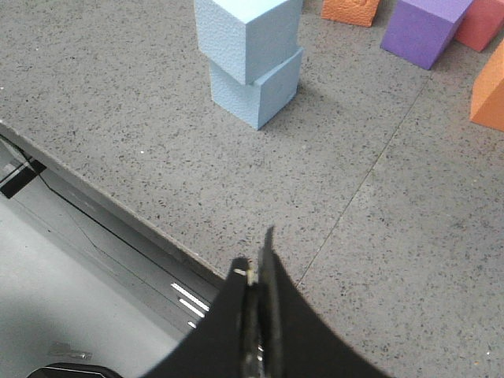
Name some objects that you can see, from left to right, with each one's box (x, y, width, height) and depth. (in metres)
1. light blue cube: [195, 0, 107, 84], 0.279 m
2. light blue cube: [210, 47, 93, 83], 0.341 m
3. purple cube: [380, 0, 93, 69], 0.397 m
4. orange block: [454, 0, 50, 52], 0.415 m
5. orange block: [470, 39, 34, 93], 0.359 m

